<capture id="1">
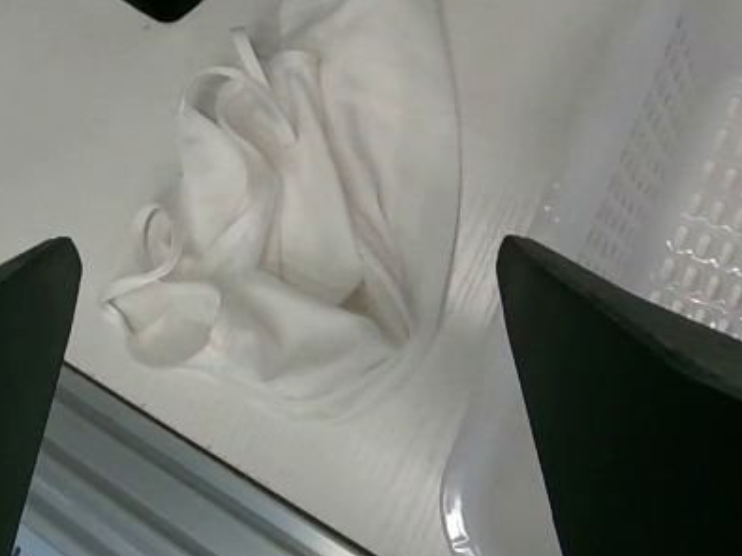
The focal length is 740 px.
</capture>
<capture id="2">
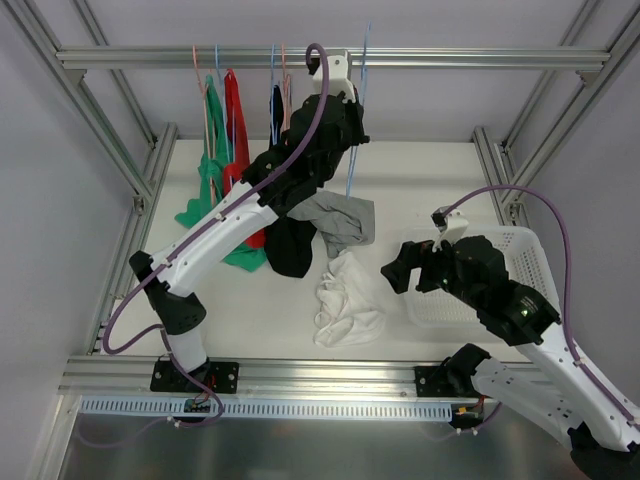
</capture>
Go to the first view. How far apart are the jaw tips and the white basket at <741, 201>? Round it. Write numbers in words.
Twenty-six centimetres.
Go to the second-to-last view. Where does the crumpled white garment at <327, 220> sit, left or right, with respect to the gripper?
Right.
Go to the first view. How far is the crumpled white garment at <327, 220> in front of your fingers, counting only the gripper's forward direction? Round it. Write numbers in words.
Fourteen centimetres.
